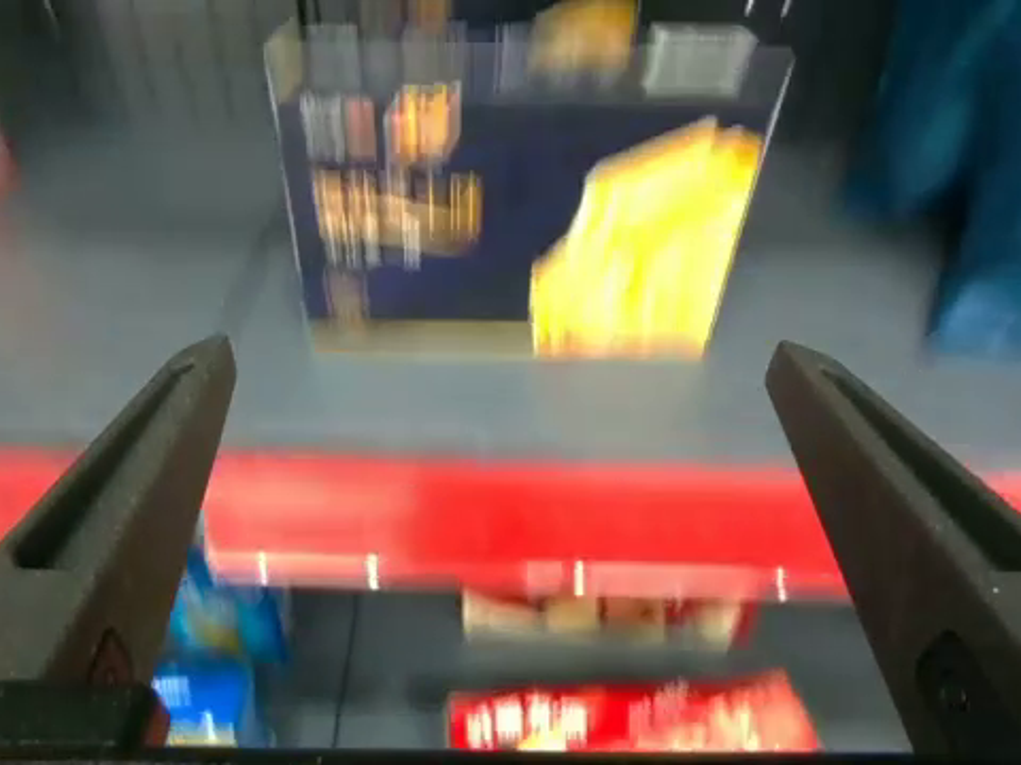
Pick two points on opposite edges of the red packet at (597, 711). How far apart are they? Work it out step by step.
Physical size: about 23.5 cm
Edge pixels: (449, 711), (805, 711)
Apparent size = 805 - 449 = 356 px
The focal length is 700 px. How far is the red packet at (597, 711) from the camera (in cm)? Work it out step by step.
Distance from the camera = focal length * physical size / apparent size = 700 * 23.5 / 356 = 46.2 cm
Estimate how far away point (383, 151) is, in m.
0.227
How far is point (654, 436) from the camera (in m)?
0.232
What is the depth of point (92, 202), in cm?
36.9
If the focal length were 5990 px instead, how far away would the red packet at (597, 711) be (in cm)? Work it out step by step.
Distance from the camera = focal length * physical size / apparent size = 5990 * 23.5 / 356 = 395.4 cm
